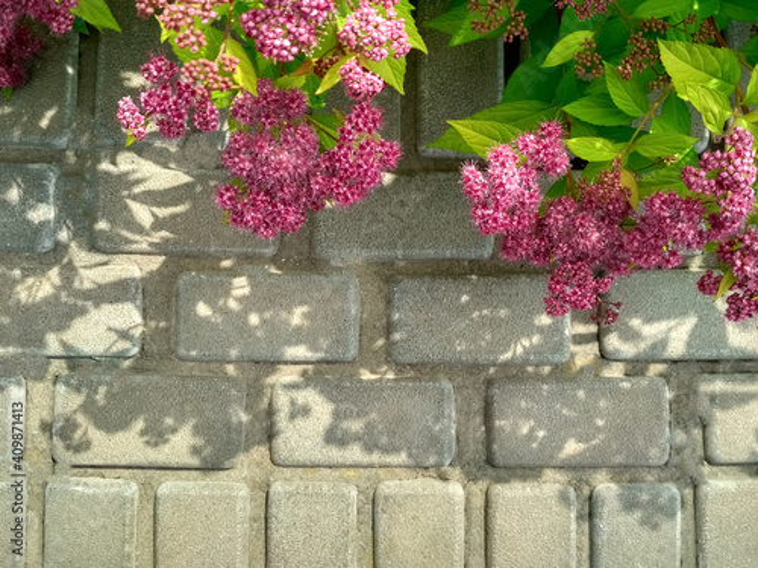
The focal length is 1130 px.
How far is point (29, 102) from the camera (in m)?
1.208
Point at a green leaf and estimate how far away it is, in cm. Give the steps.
Pixel: (699, 65)
Edge pixels: (661, 55), (739, 78)
Apparent span = sqrt((739 - 661)^2 + (78 - 55)^2) = 81 px
Actual span: about 6.9 cm
Depth = focal length * actual span / apparent span = 1130 * 6.9 / 81 = 96.3 cm
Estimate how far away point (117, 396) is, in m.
1.220
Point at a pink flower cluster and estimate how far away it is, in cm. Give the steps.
Pixel: (296, 161)
Edge pixels: (217, 190), (394, 143)
Apparent span = sqrt((394 - 217)^2 + (190 - 143)^2) = 183 px
Actual span: about 15.3 cm
Depth = focal length * actual span / apparent span = 1130 * 15.3 / 183 = 94.5 cm
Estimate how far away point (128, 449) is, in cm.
122.1
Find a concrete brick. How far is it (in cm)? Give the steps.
Pixel: (149, 421)
Edge pixels: (53, 421), (243, 421)
Apparent span = 243 - 53 = 190 px
Actual span: about 20.4 cm
Depth = focal length * actual span / apparent span = 1130 * 20.4 / 190 = 121.3 cm
